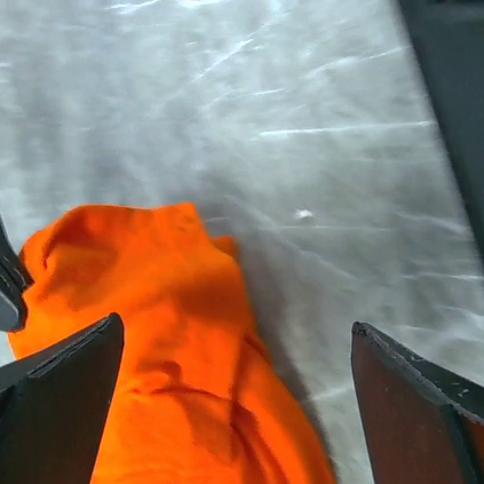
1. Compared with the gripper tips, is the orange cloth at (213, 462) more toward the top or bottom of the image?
bottom
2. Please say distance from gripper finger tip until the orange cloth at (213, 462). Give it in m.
0.079 metres
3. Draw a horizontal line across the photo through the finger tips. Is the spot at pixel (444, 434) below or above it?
below
